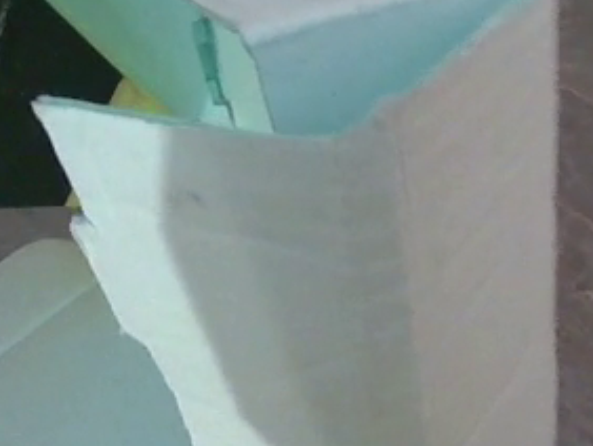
**Question:** How far apart, point to point, are the spot at pixel x=568, y=165 and the spot at pixel x=1, y=160?
(A) 19 centimeters (B) 11 centimeters (C) 61 centimeters (D) 34 centimeters
**Answer:** (D)

**Question:** Checking: how far is the spot at pixel x=581, y=289 from my camera right now?
(A) 86 centimeters (B) 21 centimeters (C) 43 centimeters
**Answer:** (C)

**Question:** Not the pixel distance, the real one: how far is the spot at pixel x=5, y=53 from the spot at pixel x=589, y=236?
(A) 157 centimeters (B) 94 centimeters (C) 34 centimeters (D) 56 centimeters
**Answer:** (C)

**Question:** What distance is the spot at pixel x=589, y=236 from the camera at?
(A) 44 centimeters (B) 16 centimeters (C) 27 centimeters (D) 10 centimeters
**Answer:** (A)

**Question:** Which is farther from the spot the photo was taken from, the spot at pixel x=1, y=160 or the spot at pixel x=568, y=165?
(A) the spot at pixel x=568, y=165 (B) the spot at pixel x=1, y=160
**Answer:** (A)

